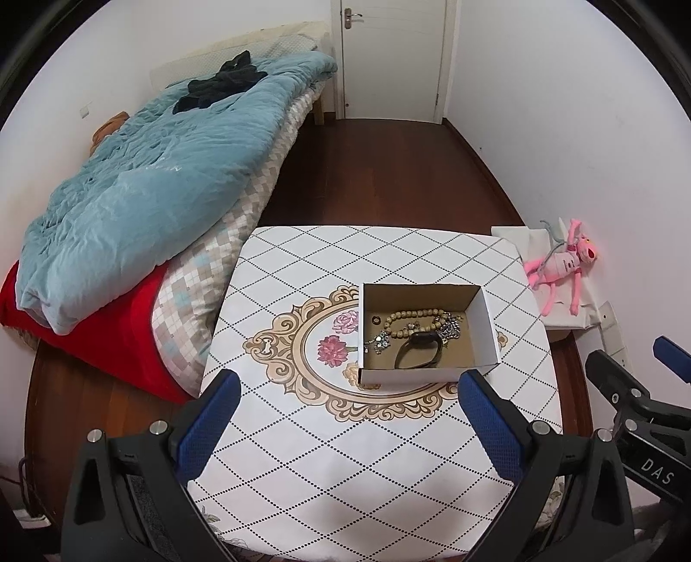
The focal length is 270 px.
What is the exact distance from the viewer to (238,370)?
34.7 cm

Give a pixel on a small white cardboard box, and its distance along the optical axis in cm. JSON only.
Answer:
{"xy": [484, 320], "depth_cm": 32.4}

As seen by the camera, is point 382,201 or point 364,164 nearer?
point 382,201

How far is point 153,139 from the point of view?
0.73 metres

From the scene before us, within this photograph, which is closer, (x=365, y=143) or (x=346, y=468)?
(x=346, y=468)

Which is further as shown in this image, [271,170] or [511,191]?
[511,191]

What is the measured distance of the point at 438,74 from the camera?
146.0 centimetres

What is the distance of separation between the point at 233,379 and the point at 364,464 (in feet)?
0.85

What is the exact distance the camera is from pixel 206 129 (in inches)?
19.20

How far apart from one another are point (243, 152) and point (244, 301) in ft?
1.13

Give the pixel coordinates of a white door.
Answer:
[393,56]

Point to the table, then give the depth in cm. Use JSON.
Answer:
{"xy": [346, 454], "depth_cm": 28.7}

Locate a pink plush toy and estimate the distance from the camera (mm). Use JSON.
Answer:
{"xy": [562, 268], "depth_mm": 662}

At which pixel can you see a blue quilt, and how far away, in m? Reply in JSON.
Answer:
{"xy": [143, 182], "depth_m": 0.357}

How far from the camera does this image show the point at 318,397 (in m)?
0.33

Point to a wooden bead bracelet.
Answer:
(410, 318)

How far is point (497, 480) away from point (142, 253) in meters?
0.63

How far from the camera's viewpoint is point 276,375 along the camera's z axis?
345 mm

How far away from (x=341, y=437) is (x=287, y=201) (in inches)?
46.18

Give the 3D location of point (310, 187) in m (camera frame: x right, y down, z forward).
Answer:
(-0.193, -0.553, 1.300)

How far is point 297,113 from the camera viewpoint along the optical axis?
951 millimetres

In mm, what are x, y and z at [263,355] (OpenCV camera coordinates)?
(-121, 89, 362)

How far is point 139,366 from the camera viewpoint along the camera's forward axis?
1.277ft
